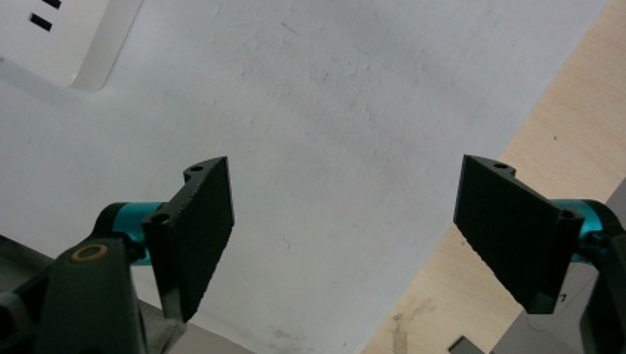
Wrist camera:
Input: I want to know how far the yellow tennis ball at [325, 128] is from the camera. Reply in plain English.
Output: I can't see the yellow tennis ball here.
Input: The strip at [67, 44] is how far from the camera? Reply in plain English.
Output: 18.8 cm or so.
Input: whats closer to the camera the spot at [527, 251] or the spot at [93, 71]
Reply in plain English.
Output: Should be the spot at [527, 251].
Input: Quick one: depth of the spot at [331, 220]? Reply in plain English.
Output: That's 24.7 cm.
